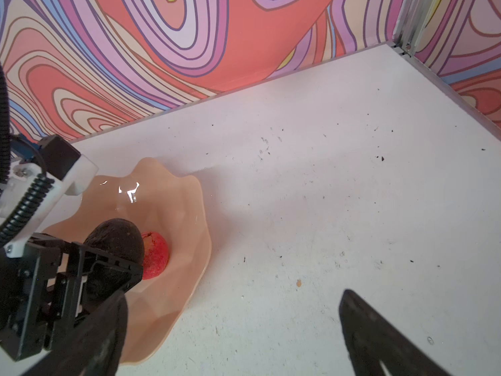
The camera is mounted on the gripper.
Operator: Which direction, right or left, would the small red fruit @ x=157, y=249 travel in this view if relocated farther from the gripper on the same side?
Robot: left
Operator: Relative to the small red fruit @ x=157, y=249, does the gripper go toward or away from it when sliding slightly left in the camera's view?
Robot: toward
